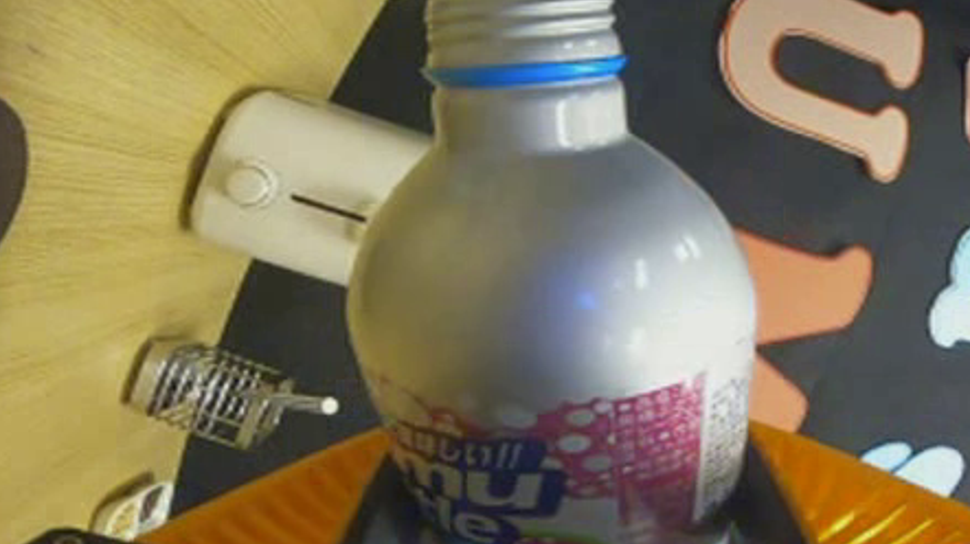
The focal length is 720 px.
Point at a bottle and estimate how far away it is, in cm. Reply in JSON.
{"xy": [551, 279], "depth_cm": 9.4}
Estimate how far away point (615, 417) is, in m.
0.096
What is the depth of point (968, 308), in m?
0.872
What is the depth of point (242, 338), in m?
0.736
